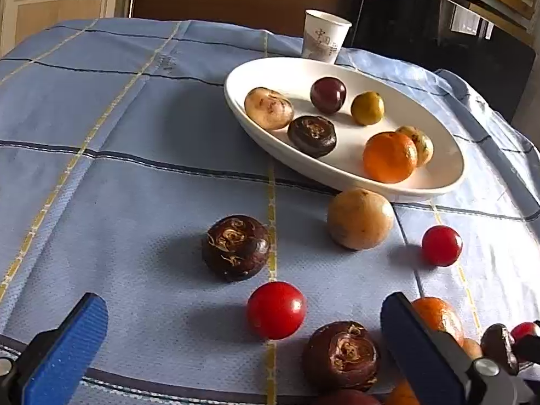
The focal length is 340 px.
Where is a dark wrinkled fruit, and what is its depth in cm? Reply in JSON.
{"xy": [237, 241], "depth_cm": 18.9}
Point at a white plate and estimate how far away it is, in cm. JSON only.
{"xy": [289, 75], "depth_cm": 38.7}
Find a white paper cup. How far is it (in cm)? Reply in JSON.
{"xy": [325, 31], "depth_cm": 44.1}
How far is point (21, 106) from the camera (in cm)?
28.7
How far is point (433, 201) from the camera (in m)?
0.286
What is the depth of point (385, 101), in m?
0.392
